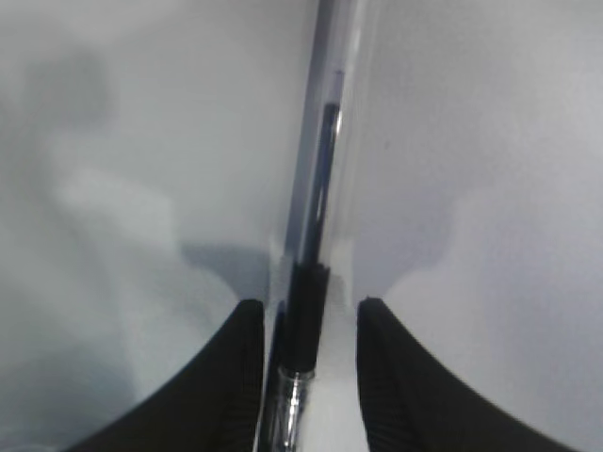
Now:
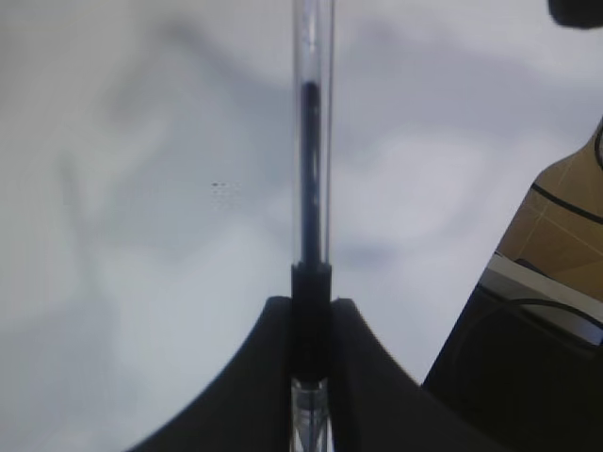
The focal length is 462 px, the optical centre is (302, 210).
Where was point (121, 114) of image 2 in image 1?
out of view
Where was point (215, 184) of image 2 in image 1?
out of view
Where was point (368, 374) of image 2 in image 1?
on the gripper
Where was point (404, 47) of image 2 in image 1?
out of view
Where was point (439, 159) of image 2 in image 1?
out of view
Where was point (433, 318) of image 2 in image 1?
out of view
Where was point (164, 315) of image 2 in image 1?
out of view
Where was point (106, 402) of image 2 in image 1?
out of view
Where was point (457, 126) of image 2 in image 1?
out of view
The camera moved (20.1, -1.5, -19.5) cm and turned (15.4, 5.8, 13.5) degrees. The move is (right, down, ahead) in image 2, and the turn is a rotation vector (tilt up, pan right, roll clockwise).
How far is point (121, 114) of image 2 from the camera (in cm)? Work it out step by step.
Match in image 1: out of view, so can't triangulate
Depth ≈ 33.3 cm
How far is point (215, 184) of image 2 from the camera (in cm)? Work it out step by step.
Match in image 1: out of view, so can't triangulate
Depth ≈ 33.7 cm
